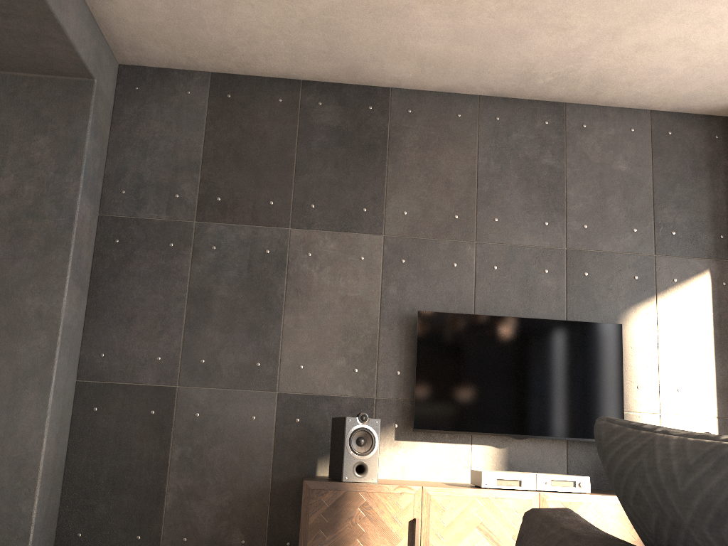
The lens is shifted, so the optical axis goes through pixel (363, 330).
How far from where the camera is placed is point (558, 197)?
4.06 m

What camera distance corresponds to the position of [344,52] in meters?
3.78

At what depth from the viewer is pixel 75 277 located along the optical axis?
355cm

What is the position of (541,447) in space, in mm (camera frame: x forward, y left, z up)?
(3770, -1065, -702)

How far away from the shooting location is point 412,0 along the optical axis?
10.8ft

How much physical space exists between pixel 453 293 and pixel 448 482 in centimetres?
114

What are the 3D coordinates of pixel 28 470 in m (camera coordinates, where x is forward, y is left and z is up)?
(3.27, 1.75, -0.73)

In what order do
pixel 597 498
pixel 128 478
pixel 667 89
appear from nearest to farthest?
1. pixel 597 498
2. pixel 128 478
3. pixel 667 89

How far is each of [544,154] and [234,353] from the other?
2.36m

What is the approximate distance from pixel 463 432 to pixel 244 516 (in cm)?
135

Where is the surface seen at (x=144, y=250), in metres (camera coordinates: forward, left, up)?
(3.82, 1.33, 0.49)

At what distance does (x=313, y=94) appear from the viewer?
4.07m

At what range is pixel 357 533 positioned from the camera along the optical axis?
3109 mm

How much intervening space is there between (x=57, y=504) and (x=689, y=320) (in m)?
3.94

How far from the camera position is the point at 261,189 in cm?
394

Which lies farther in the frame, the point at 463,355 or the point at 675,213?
the point at 675,213

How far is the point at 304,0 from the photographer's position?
11.0ft

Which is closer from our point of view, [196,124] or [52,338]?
[52,338]

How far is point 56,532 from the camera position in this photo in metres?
3.50

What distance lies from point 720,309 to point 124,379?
146 inches

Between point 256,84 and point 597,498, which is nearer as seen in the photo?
point 597,498

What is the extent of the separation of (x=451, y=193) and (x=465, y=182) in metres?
0.12

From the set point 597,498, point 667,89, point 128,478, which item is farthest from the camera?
point 667,89
